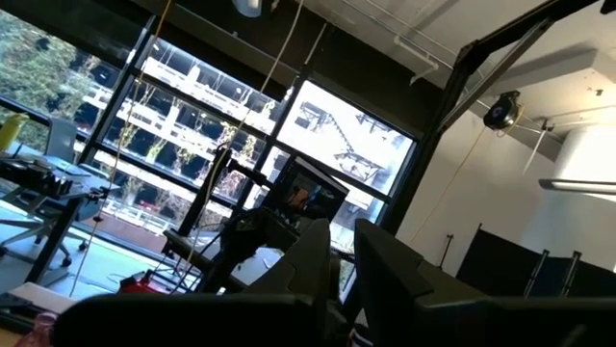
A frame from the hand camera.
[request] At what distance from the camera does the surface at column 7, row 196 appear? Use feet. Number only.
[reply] 7.6
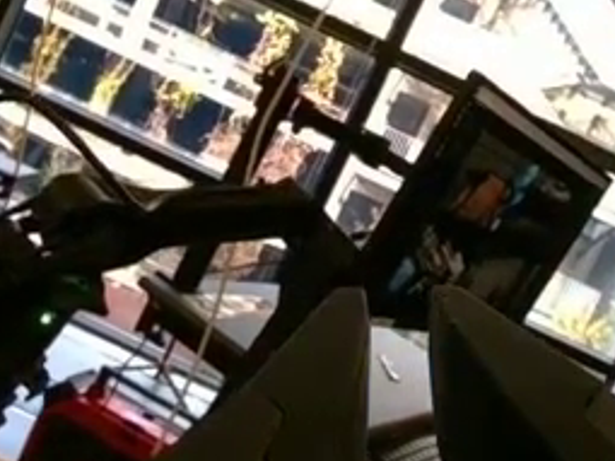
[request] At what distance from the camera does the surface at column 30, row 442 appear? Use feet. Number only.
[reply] 7.1
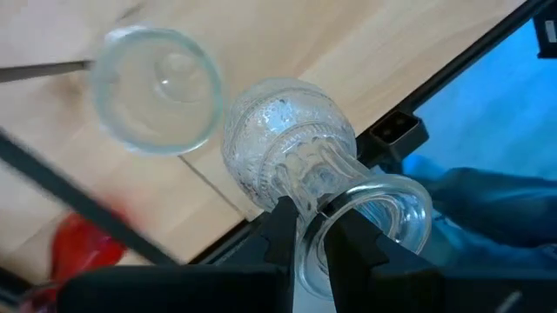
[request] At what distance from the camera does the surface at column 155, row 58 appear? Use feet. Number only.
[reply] 0.7
